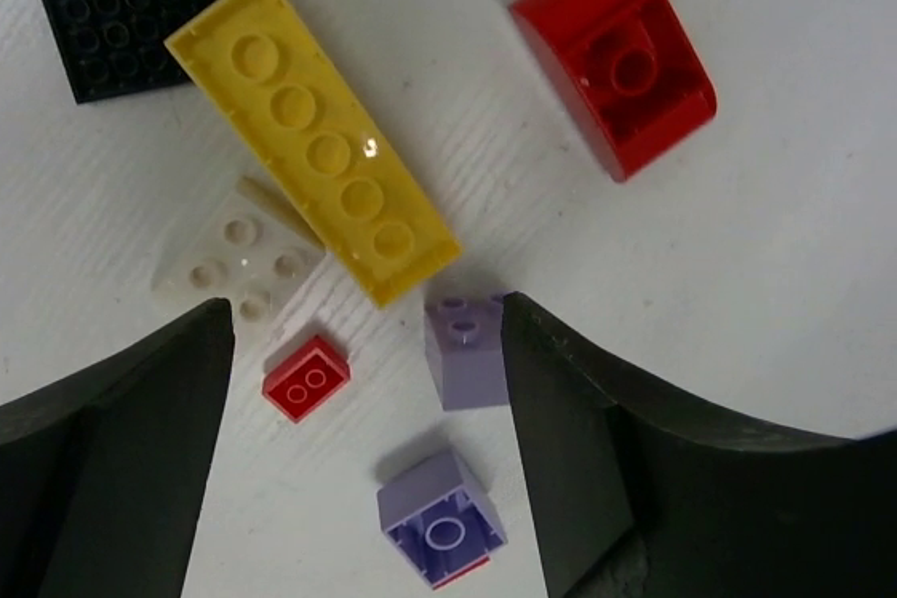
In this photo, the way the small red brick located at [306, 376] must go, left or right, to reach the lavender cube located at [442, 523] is right.
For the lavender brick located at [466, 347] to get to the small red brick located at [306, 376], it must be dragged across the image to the left.
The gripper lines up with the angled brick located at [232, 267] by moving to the left.
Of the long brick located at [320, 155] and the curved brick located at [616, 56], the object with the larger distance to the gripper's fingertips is the curved brick.
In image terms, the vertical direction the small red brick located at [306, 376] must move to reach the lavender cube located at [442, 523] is down.
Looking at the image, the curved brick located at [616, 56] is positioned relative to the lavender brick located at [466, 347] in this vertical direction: up.
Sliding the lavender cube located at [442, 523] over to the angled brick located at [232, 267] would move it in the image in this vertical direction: up.
